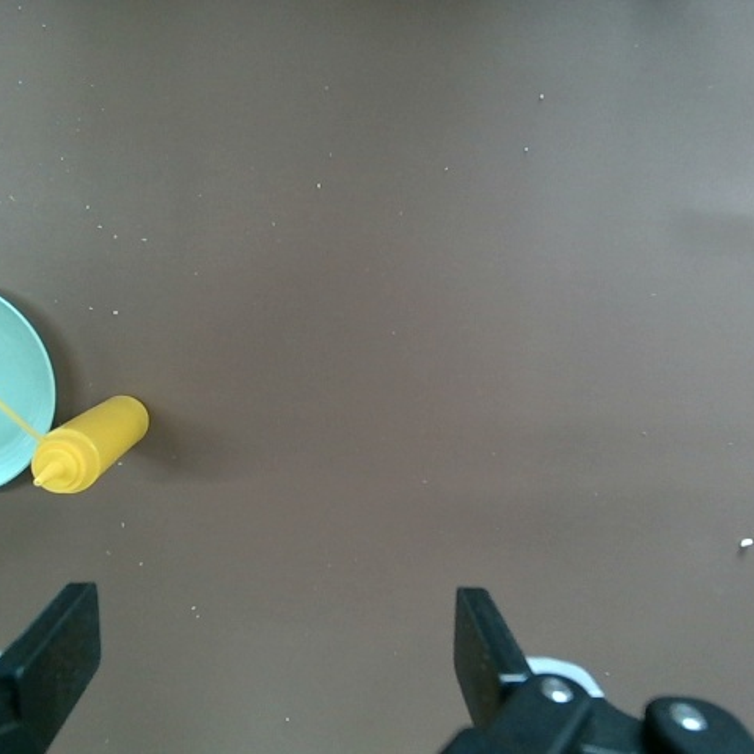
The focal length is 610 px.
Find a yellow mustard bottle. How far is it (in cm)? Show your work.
Position in the image: (76, 451)
Edges: (74, 417), (104, 471)
Span in the image = √((104 − 74)² + (471 − 417)²) = 62 px
Actual span ≈ 4.5 cm
Distance = focal length × actual span / span in the image = 610 × 4.5 / 62 = 44.3 cm
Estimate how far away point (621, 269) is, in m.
0.549
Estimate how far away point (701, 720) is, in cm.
9.3
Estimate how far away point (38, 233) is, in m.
0.540
